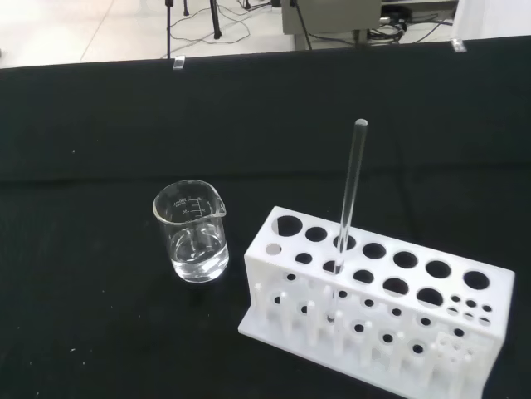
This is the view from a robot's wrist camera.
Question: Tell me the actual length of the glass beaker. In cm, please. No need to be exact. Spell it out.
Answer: eleven centimetres

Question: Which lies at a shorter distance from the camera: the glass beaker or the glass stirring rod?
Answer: the glass stirring rod

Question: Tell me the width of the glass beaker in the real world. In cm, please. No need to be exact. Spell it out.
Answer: six centimetres

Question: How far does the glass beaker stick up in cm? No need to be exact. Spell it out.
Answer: ten centimetres

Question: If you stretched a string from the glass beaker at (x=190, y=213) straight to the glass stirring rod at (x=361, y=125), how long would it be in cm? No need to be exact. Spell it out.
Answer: twenty-eight centimetres

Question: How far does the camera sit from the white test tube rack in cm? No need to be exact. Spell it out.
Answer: forty-three centimetres

